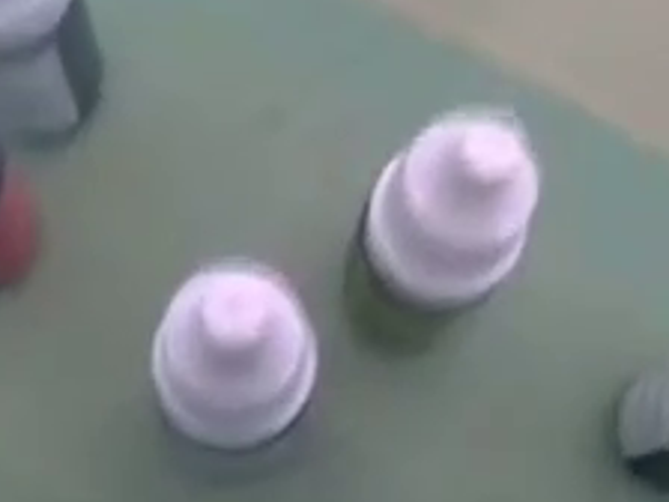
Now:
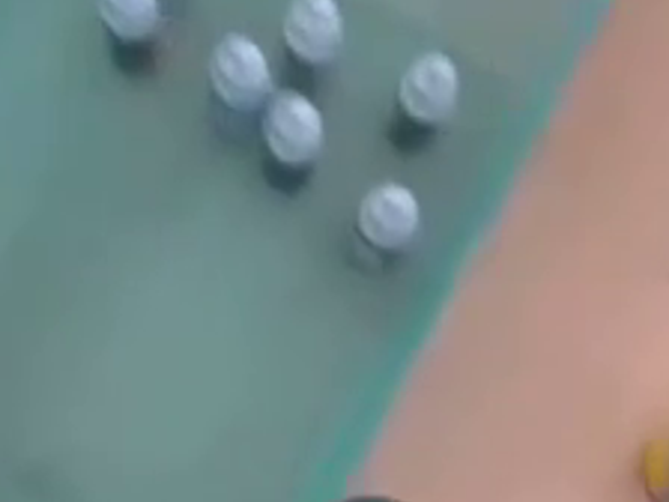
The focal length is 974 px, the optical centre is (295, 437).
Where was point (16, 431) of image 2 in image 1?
out of view
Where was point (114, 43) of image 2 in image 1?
out of view
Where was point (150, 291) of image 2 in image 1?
out of view
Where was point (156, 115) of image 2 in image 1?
[26, 396]
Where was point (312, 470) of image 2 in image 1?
out of view
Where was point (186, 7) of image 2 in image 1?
[113, 118]
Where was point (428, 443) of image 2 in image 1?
out of view
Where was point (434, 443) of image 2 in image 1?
out of view
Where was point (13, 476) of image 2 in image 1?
out of view
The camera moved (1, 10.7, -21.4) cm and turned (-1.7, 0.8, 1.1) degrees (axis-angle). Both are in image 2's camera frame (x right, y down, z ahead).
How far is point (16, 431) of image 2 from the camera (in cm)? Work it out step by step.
Match in image 1: out of view, so can't triangulate
Estimated depth ≈ 33.3 cm
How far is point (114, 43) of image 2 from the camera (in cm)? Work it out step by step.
Match in image 1: out of view, so can't triangulate
Estimated depth ≈ 35.0 cm
